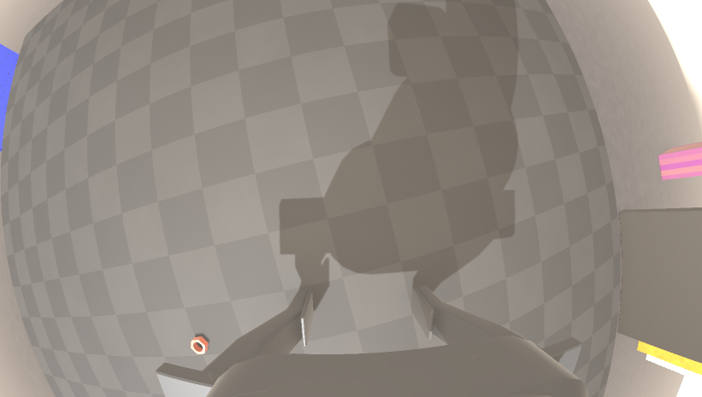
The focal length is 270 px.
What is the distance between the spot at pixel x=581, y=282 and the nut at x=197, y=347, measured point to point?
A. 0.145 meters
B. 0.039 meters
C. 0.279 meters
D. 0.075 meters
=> C
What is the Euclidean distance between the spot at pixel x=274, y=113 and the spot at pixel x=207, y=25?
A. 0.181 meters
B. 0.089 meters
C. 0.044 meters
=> B
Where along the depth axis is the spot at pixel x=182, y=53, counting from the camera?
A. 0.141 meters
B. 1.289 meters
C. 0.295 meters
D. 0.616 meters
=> A
